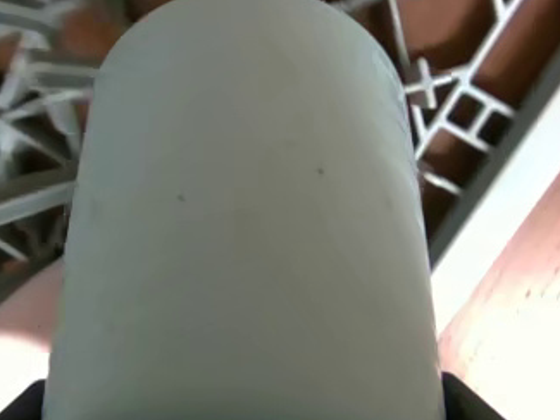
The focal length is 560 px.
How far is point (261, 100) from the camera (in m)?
0.085
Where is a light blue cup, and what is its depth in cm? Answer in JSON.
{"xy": [243, 222], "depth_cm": 7.6}
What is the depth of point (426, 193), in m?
0.236
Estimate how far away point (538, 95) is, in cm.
20.9
